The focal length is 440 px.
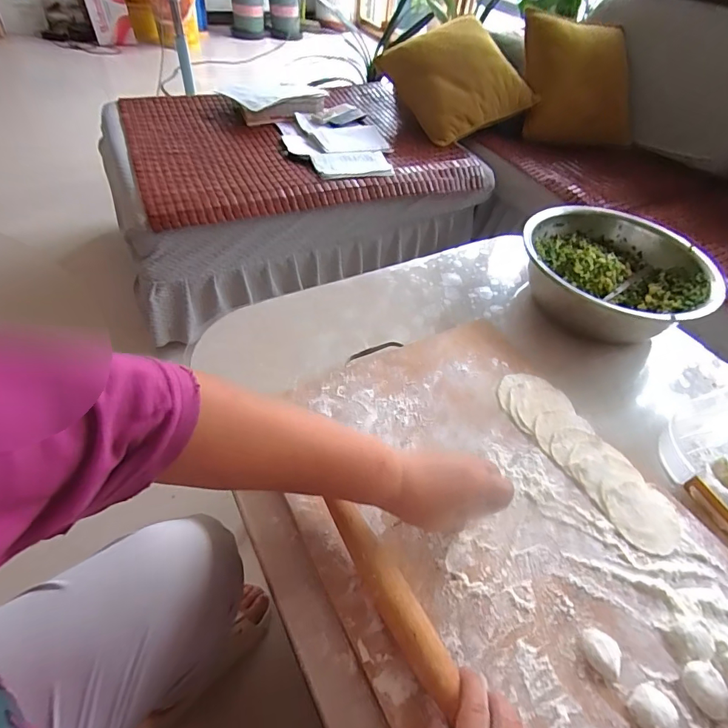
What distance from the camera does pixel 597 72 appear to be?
1313mm

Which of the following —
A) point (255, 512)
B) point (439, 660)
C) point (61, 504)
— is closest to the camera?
point (61, 504)

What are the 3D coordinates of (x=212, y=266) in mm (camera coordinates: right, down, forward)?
(-346, -224, 999)

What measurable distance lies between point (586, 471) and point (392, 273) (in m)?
0.411

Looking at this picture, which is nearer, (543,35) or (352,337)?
(352,337)

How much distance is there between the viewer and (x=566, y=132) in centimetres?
136.1

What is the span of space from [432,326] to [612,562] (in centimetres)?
36.2

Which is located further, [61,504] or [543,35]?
[543,35]

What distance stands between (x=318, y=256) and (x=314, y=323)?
0.461 metres

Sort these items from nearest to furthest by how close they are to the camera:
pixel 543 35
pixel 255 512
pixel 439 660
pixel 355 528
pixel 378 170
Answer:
1. pixel 439 660
2. pixel 355 528
3. pixel 255 512
4. pixel 378 170
5. pixel 543 35

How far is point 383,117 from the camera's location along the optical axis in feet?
4.499

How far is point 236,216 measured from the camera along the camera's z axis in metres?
0.969

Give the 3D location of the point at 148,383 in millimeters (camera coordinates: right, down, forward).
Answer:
(-123, 11, 251)

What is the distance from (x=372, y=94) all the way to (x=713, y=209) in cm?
106.6

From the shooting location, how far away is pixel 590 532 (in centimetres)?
42.3

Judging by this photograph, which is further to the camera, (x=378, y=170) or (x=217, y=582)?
(x=378, y=170)

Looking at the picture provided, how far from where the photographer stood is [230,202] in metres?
0.962

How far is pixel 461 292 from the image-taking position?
69.4 centimetres

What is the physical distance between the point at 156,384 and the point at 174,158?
1004 mm

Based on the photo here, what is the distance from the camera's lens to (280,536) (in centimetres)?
42.5

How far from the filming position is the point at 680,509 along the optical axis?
44.7cm

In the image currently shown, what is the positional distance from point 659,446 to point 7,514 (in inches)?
24.01

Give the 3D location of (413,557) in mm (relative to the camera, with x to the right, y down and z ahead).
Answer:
(45, 174, 393)
